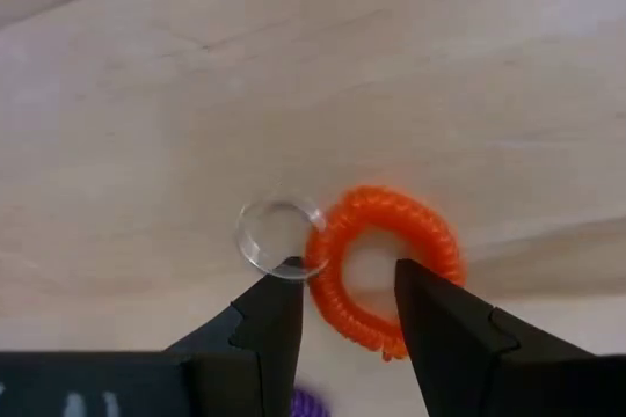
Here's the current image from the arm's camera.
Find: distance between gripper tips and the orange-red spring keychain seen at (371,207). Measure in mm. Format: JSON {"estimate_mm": 23}
